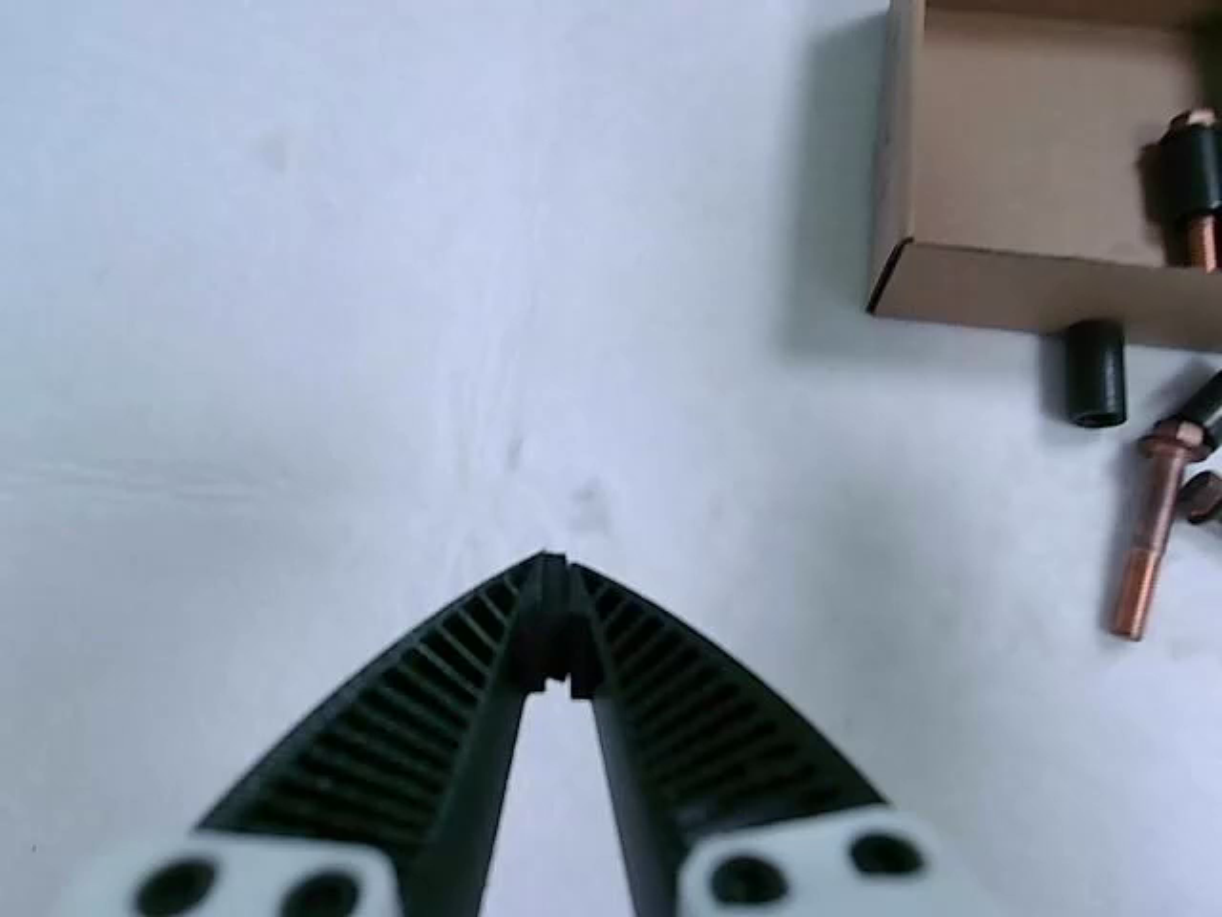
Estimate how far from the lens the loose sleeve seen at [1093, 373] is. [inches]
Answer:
11.4 inches.
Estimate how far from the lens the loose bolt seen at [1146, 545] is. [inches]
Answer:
10.9 inches.
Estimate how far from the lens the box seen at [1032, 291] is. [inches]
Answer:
11.1 inches.
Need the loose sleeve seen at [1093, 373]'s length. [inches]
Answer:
1.4 inches.
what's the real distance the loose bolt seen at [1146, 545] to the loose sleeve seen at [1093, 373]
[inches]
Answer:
2.3 inches.
